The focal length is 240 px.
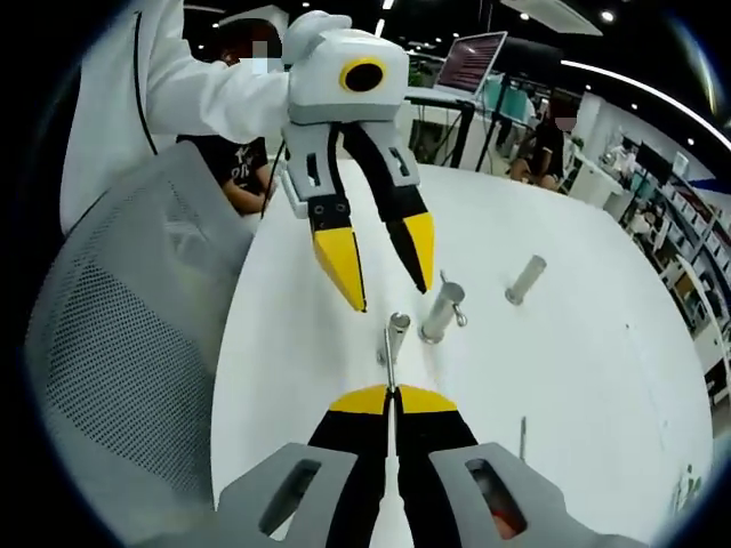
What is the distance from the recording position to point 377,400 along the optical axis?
0.094 m

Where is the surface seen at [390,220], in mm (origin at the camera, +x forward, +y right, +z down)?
(155, 7, -38)

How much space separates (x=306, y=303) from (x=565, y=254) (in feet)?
1.455

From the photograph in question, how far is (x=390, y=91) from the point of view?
121mm

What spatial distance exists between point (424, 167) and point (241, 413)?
0.555m

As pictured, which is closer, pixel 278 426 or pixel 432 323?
pixel 278 426

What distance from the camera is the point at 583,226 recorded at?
466mm

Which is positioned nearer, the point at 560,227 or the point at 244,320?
the point at 244,320

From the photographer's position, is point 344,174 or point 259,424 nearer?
point 259,424

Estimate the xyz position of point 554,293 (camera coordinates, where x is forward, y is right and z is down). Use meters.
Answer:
(0.281, 0.249, 0.020)

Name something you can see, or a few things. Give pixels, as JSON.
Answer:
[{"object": "mesh chair", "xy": [126, 378]}, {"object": "held cotter pin", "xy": [390, 361]}]

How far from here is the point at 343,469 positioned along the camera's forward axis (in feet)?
0.156

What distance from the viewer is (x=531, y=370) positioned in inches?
7.93

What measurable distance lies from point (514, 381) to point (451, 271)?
14.9cm

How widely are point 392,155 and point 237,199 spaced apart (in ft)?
2.234

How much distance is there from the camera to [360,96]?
0.388 ft

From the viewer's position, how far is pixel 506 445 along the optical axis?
0.151 m

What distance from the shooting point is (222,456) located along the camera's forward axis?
121 mm
